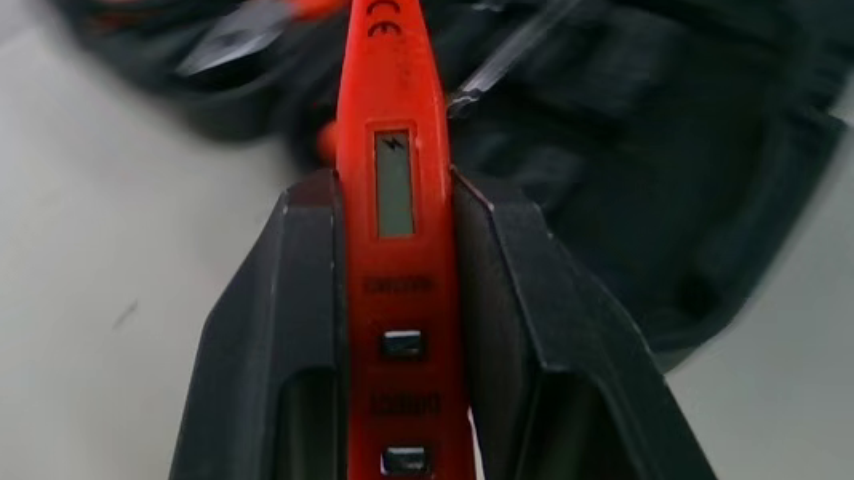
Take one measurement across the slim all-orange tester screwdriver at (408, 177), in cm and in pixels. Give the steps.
Actual size ≈ 1.5 cm
Opposite edges: (340, 180), (450, 176)
Size in pixels = √((450 − 340)² + (180 − 176)²) = 110 px
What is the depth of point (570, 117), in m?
0.203
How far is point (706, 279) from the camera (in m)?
0.156
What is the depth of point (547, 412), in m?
0.061
